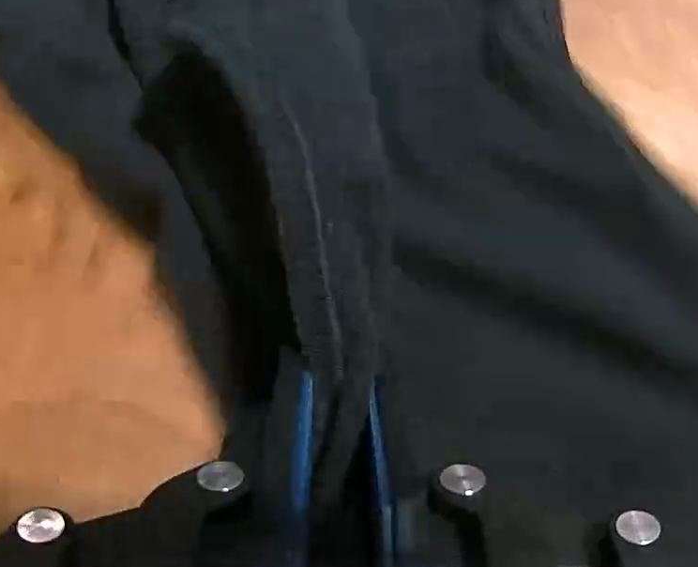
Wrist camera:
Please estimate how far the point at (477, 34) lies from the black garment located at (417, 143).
About 7.0 centimeters
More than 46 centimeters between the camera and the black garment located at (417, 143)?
No
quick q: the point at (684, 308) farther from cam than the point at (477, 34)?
No
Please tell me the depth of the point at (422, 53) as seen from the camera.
About 22.5 centimeters
